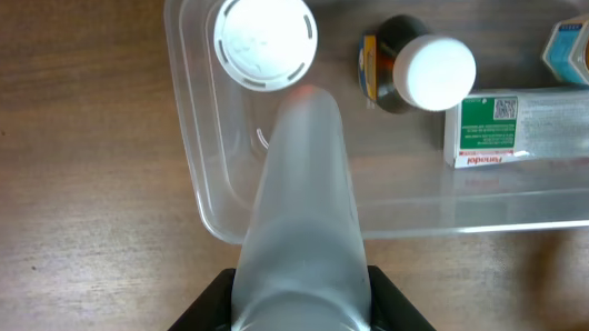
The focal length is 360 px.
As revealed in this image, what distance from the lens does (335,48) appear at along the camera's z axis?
9.94 inches

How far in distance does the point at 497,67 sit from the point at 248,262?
0.798ft

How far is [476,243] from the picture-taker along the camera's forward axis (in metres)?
0.30

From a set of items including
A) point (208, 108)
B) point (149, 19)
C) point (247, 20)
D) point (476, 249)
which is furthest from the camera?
point (476, 249)

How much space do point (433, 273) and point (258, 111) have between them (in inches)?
8.03

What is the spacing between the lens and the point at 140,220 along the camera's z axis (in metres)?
0.31

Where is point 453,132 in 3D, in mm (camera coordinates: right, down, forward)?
(107, -22, 239)

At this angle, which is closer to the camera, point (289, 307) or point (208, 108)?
point (289, 307)

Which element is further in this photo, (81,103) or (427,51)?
(81,103)

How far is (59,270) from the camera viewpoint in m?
0.33

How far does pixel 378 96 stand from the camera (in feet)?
0.64

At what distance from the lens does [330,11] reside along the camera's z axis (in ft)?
0.80

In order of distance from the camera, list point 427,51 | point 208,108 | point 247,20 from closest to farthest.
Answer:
point 247,20
point 427,51
point 208,108

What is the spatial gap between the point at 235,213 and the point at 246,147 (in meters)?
0.09

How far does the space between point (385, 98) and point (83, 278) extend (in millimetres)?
309

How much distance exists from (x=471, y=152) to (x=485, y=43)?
3.07 inches

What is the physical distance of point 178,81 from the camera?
0.17 m

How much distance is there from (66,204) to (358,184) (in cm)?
24.4

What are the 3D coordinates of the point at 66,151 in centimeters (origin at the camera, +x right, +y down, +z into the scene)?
(-18.2, -1.1, 29.0)

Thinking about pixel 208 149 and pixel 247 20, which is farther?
pixel 208 149

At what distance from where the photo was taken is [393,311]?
69 millimetres

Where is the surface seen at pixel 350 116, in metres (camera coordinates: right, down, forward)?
(0.042, -0.037, 0.268)

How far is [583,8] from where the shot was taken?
0.23 metres
